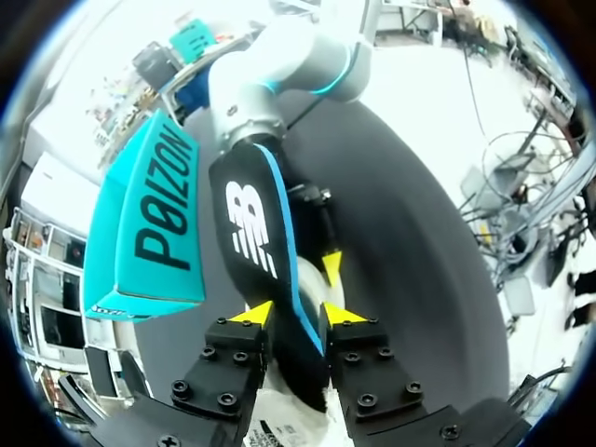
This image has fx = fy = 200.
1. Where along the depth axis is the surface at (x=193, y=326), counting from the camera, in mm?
270
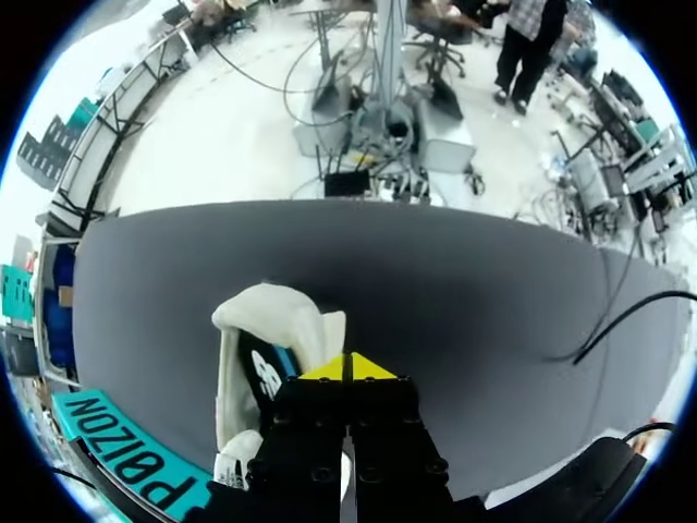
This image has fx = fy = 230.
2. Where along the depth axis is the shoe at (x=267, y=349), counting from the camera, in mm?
127
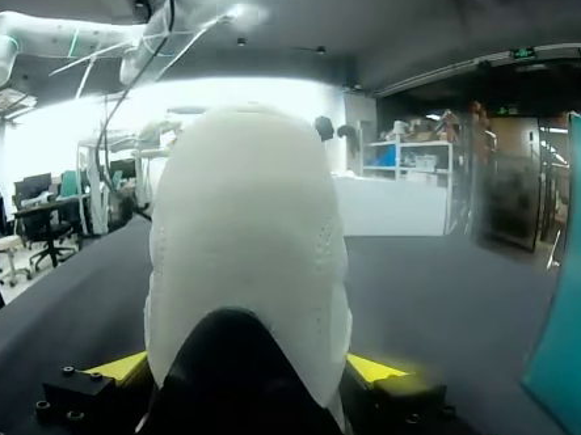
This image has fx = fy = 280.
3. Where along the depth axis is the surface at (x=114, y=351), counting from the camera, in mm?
130
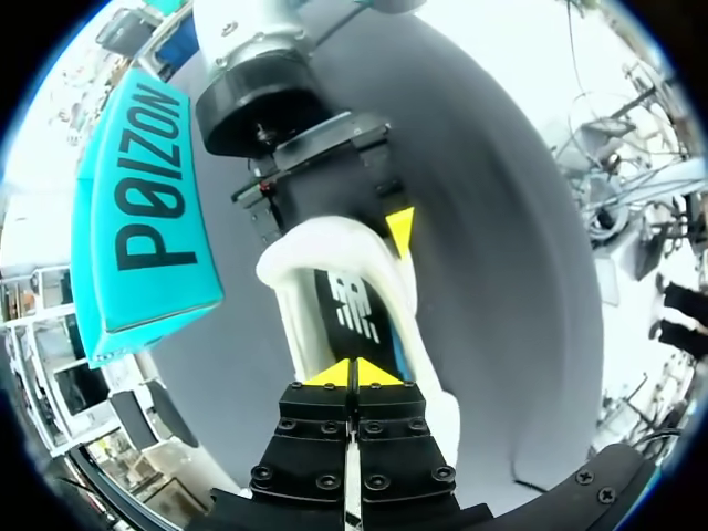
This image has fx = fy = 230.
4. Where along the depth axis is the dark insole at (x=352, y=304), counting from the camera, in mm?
169
